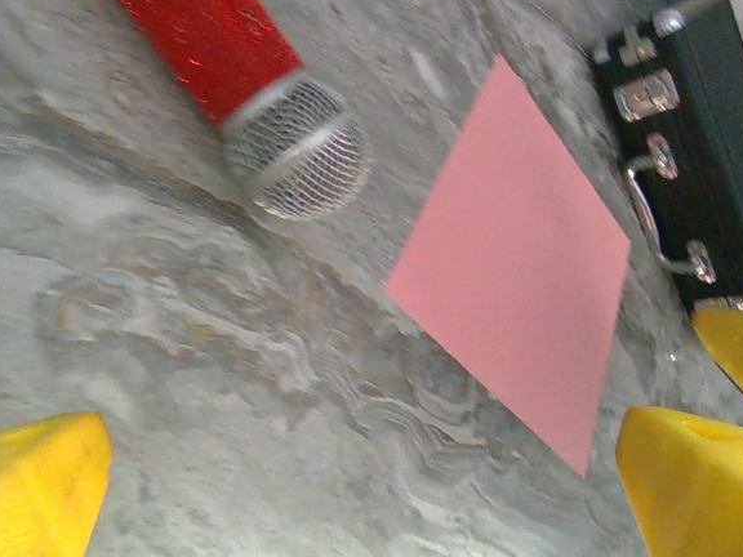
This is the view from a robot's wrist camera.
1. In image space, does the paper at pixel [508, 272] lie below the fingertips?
nope
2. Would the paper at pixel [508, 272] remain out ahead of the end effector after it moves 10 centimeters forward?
yep
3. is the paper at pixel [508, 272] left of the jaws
nope
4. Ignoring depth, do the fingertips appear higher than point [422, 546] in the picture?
yep
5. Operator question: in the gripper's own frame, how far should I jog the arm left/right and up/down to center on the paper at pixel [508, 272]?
8.8 centimeters right, 7.1 centimeters down
